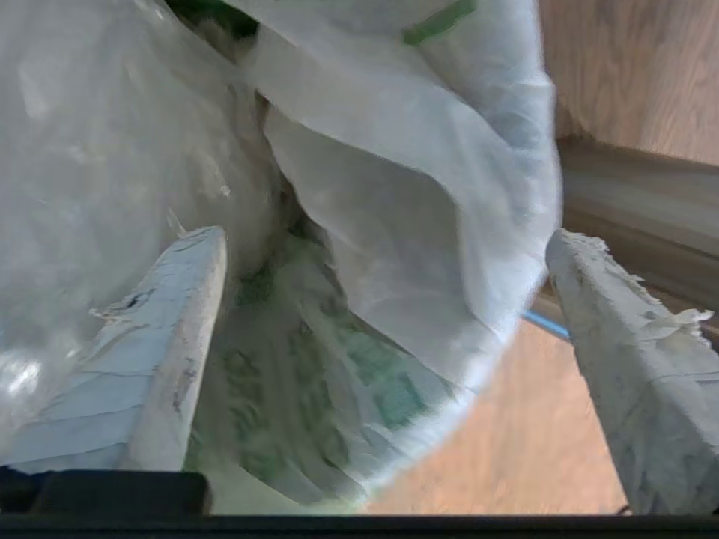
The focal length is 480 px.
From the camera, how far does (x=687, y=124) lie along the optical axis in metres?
0.635

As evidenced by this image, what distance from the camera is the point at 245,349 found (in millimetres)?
215

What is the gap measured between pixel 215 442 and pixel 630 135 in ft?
1.985

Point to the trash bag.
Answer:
(392,172)

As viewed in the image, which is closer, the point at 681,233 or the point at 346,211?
the point at 346,211

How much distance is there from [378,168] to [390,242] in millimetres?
26

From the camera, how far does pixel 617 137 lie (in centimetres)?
57.9

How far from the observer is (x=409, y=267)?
16.5cm

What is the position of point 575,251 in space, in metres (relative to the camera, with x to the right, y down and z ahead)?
(0.047, -0.004, 0.106)

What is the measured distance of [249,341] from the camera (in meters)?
0.217

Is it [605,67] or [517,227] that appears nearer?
[517,227]

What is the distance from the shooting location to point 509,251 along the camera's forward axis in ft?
0.476

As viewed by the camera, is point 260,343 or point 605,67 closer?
point 260,343

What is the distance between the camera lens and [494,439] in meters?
0.727

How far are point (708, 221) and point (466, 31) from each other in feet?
1.263

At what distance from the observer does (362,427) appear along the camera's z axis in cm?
16.4

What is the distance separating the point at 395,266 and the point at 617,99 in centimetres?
52.0

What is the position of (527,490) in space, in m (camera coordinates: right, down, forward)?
(0.283, 0.374, 0.821)
